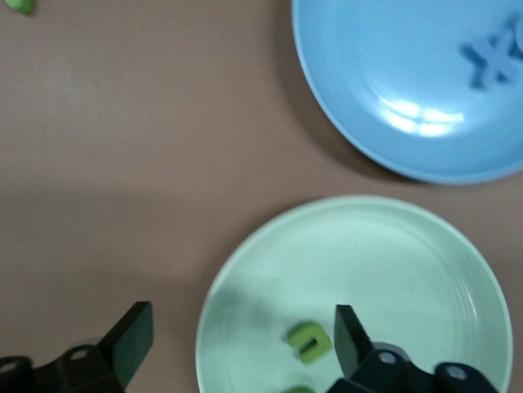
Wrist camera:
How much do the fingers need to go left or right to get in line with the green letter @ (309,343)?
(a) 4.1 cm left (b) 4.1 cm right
b

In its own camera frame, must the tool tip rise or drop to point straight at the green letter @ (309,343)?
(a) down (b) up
a

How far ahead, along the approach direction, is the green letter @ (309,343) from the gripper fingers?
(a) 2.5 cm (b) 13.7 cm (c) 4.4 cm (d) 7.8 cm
c

